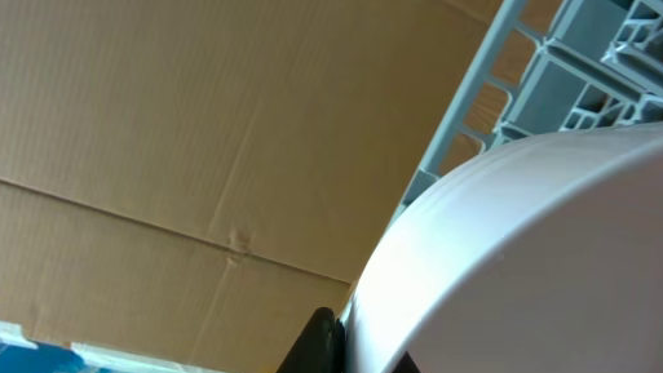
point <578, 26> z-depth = 11.0 in
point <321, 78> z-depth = 19.0 in
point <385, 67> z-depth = 19.1 in
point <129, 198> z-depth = 20.1 in
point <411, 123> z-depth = 20.3 in
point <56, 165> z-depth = 19.1 in
